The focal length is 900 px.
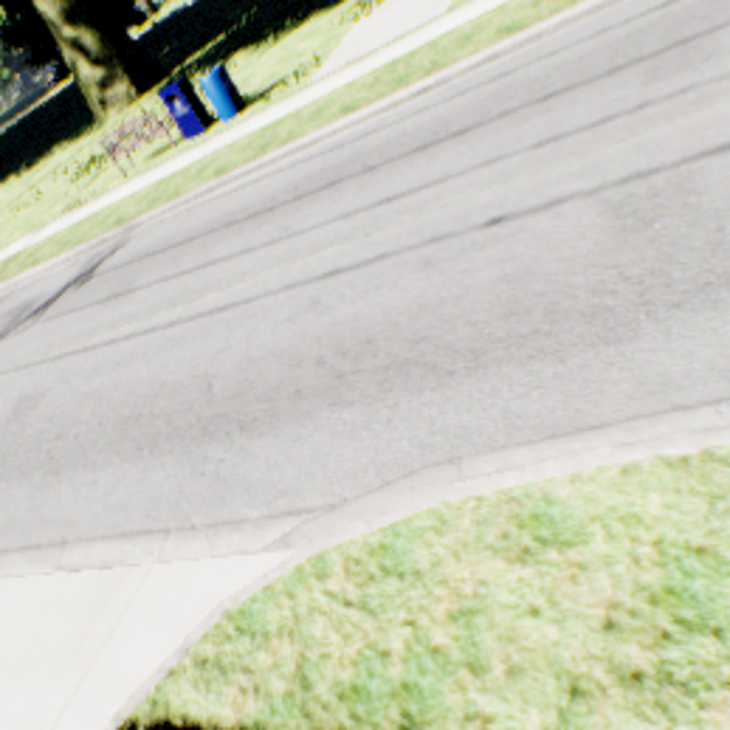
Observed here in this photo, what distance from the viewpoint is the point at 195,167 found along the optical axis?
57.5 ft

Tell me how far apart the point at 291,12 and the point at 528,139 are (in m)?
20.4

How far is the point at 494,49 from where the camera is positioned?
43.6 ft

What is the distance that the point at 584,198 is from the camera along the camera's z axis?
8403 millimetres

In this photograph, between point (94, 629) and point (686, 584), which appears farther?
point (94, 629)

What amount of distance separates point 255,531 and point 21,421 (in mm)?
5978

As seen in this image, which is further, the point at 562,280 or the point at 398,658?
the point at 562,280

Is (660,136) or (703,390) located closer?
(703,390)

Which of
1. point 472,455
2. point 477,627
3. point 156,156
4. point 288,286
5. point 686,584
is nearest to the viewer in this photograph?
point 686,584

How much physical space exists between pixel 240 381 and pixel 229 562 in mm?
2731

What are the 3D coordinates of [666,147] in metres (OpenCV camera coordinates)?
(2.42, -1.79, 8.43)

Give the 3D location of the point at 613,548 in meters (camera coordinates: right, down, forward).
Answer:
(1.20, 0.95, 4.83)

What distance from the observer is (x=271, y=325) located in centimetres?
957

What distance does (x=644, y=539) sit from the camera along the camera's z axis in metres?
4.79

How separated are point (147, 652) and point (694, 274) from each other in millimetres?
4526

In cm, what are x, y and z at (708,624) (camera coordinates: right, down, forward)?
(145, 115, 423)

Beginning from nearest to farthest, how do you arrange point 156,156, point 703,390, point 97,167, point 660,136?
1. point 703,390
2. point 660,136
3. point 156,156
4. point 97,167

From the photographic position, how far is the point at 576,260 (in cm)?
761

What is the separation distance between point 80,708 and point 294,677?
1773 millimetres

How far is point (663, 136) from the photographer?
28.3 feet

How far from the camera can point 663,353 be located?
615 cm

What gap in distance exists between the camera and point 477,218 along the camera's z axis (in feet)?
30.1

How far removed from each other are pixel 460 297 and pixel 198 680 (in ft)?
13.3
